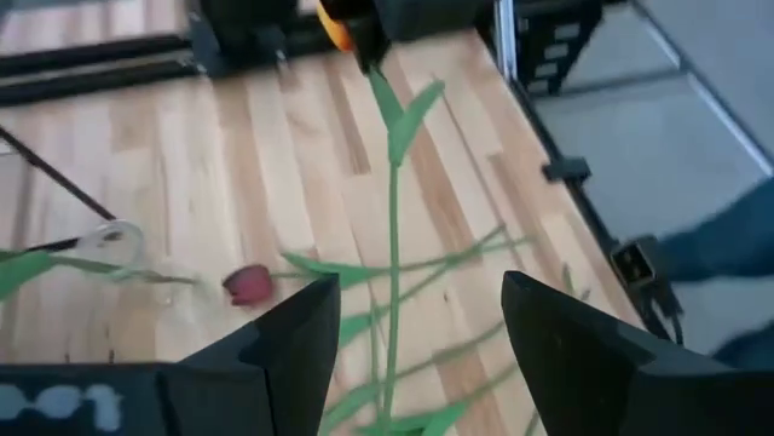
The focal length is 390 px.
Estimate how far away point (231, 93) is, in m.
0.539
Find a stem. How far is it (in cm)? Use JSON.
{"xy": [393, 280], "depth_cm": 42.9}
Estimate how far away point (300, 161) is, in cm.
49.4
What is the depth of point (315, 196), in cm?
47.2
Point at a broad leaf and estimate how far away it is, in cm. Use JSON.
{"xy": [404, 127], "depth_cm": 27.9}
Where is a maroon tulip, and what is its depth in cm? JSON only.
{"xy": [248, 285], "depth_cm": 38.9}
